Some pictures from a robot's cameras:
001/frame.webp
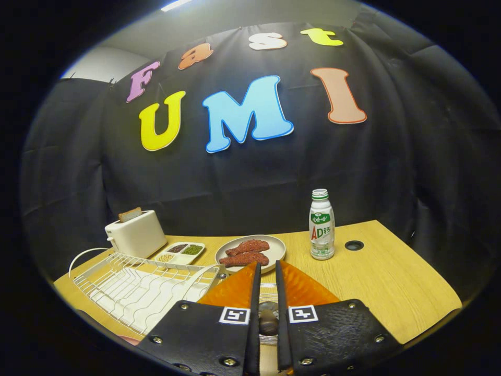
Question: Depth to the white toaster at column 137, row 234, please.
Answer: Approx. 46.5 centimetres.

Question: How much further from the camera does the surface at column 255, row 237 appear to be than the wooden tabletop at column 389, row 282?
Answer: Approx. 33.4 centimetres.

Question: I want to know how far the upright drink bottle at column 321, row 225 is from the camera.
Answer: Approx. 34.4 centimetres.

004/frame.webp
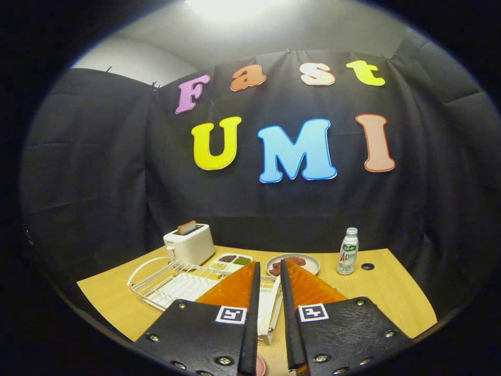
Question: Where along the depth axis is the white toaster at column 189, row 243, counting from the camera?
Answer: Approx. 58.8 centimetres.

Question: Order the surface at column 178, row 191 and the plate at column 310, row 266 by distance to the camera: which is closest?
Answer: The plate at column 310, row 266.

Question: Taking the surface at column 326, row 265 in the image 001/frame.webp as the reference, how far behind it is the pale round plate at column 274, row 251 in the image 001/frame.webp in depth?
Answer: Approx. 11.5 centimetres.

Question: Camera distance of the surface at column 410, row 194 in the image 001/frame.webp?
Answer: Approx. 47.0 centimetres.

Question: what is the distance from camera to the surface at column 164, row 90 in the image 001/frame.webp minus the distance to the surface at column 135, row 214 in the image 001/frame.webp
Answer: Approx. 11.8 centimetres.

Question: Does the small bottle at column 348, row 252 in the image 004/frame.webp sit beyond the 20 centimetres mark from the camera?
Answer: Yes.

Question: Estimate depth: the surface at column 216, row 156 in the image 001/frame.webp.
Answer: Approx. 62.4 centimetres.

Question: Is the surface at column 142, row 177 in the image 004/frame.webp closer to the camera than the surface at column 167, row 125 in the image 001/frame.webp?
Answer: No.

